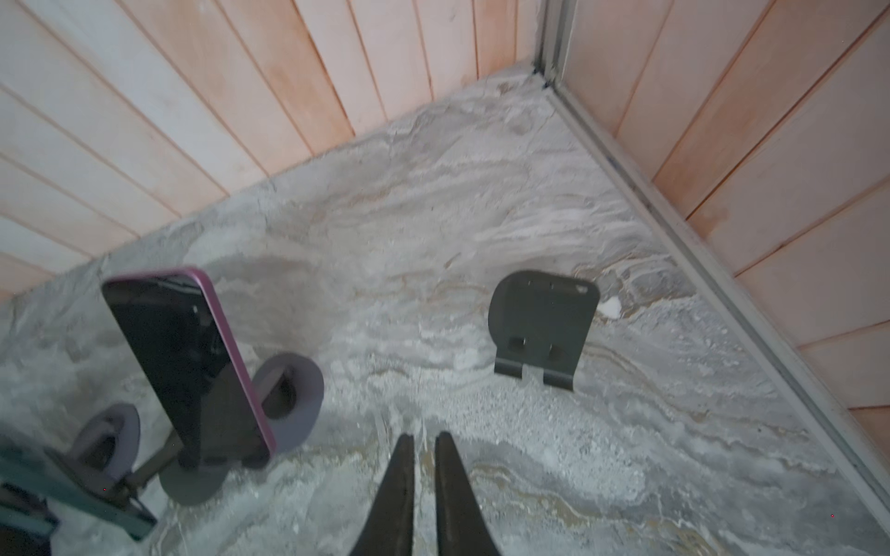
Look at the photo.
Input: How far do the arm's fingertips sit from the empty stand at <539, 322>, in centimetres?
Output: Roughly 15.3cm.
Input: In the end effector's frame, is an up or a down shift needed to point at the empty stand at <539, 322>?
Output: Down.
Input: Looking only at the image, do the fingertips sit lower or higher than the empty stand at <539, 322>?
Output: Lower.
